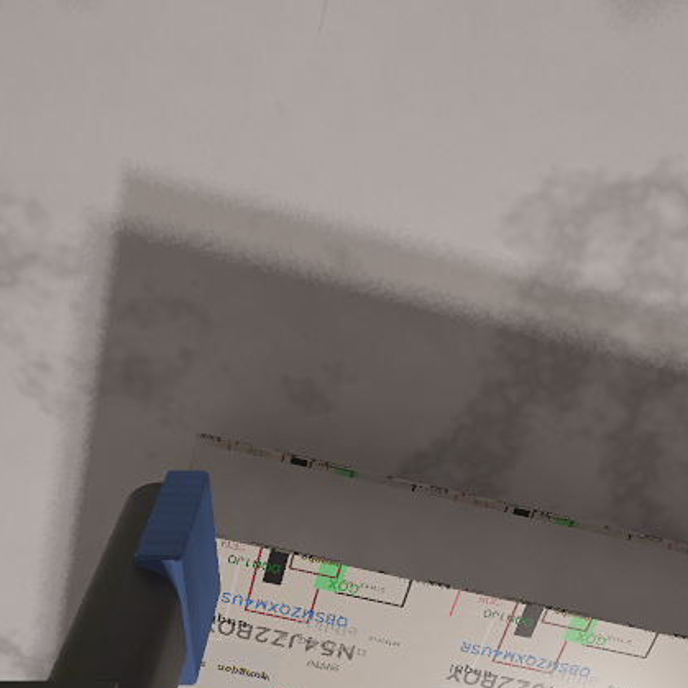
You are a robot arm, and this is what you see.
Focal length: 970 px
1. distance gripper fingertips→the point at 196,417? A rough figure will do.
The gap is 8 cm.
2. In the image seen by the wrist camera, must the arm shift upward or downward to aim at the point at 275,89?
Go up to aim at the point at 275,89.
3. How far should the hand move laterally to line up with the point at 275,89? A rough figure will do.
Roughly 4 cm to the left for the point at 275,89.
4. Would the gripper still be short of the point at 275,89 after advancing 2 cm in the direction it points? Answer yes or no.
yes
